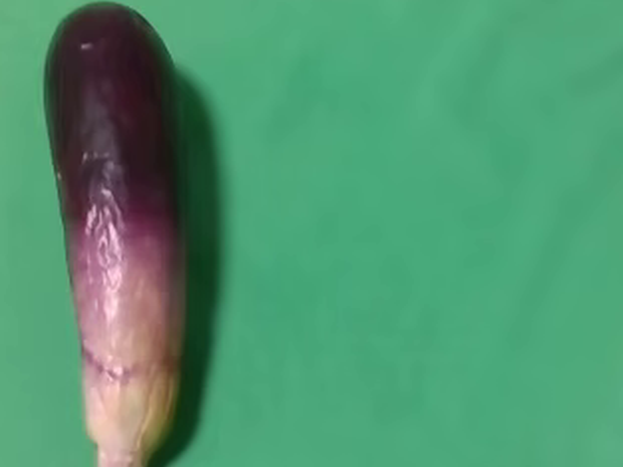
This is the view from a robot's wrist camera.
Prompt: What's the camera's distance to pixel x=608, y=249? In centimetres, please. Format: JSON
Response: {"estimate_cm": 40.0}

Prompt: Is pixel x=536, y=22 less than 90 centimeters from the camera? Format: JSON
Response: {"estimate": true}

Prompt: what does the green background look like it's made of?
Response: probably fabric

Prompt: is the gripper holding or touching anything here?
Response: no gripper is visible

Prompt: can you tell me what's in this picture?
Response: a long, shiny purple eggplant that fades to a pale end lies on the left side of a plain green surface.

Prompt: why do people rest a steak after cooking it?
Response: resting lets the juices settle back into the meat so fewer run out when you cut it.

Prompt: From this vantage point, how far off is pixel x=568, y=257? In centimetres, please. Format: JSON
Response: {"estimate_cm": 39.8}

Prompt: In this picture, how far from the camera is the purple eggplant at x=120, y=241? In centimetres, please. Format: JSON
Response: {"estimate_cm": 35.5}

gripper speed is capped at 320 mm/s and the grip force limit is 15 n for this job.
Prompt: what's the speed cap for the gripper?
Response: the gripper speed is capped at 320 mm/s.

